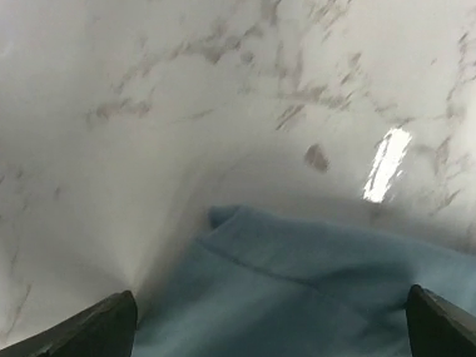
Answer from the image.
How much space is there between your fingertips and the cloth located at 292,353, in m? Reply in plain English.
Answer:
The cloth located at 292,353 lies roughly 0.020 m from the fingertips.
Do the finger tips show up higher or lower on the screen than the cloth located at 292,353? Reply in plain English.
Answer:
In the picture, the finger tips appear higher than the cloth located at 292,353.
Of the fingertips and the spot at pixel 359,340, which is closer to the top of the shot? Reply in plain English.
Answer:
The fingertips are nearer the top of the shot than the spot at pixel 359,340.
